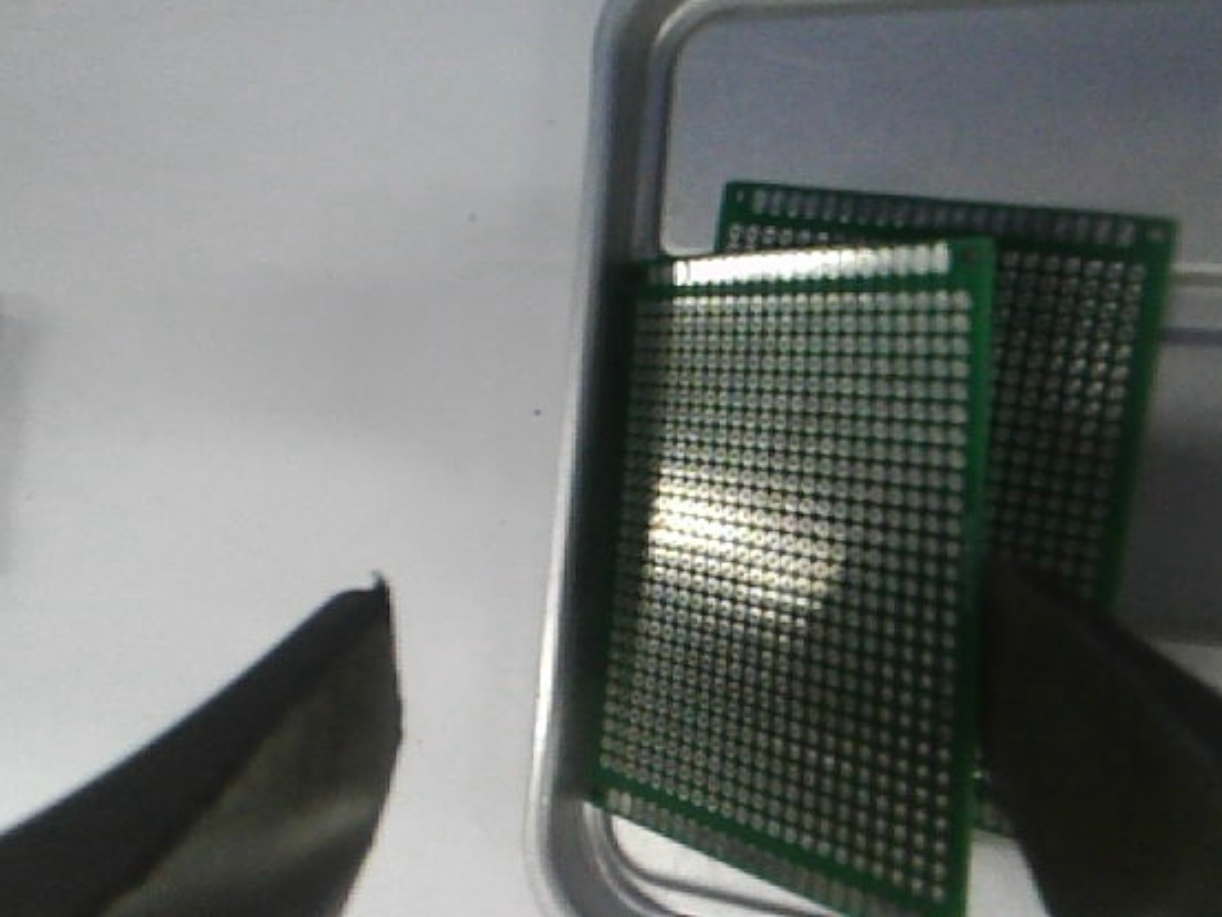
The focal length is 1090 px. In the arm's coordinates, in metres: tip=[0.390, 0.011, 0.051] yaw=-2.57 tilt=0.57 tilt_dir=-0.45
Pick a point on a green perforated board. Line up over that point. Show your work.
Green perforated board: at (866, 408)
Spot straight below the gripper: (787, 614)
Gap right in the picture ≈ 0.016 m
Gap up in the picture ≈ 0.027 m
Picture right, in the arm's axes = (cos(yaw), sin(yaw)) = (cos(-2.57), sin(-2.57)) = (-0.841, -0.541)
Picture up, in the arm's axes = (-sin(yaw), cos(yaw)) = (0.541, -0.841)
Move = gap right · picture right + gap up · picture up = 0.016 · (-0.841, -0.541) + 0.027 · (0.541, -0.841) = (0.001, -0.031) m
Target = tip + move = (0.390, 0.011) + (0.001, -0.031) = (0.391, -0.020) m
Distance to move = √(0.001² + (-0.031)²) = 0.031 m
Lined up before moving (within 0.02 m)? 0.031 ≥ 0.02, so no
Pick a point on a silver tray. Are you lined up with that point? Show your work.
Silver tray: at (1152, 47)
Spot straight below the gripper: (787, 614)
Gap right in the picture ≈ 0.053 m
Gap up in the picture ≈ 0.074 m
Picture right, in the arm's axes = (cos(yaw), sin(yaw)) = (cos(-2.57), sin(-2.57)) = (-0.841, -0.541)
Picture up, in the arm's axes = (-sin(yaw), cos(yaw)) = (0.541, -0.841)
Move = gap right · picture right + gap up · picture up = 0.053 · (-0.841, -0.541) + 0.074 · (0.541, -0.841) = (-0.005, -0.091) m
Target = tip + move = (0.390, 0.011) + (-0.005, -0.091) = (0.385, -0.080) m
Distance to move = √((-0.005)² + (-0.091)²) = 0.091 m
Lined up (within 0.02 m)? 0.091 ≥ 0.02, so no
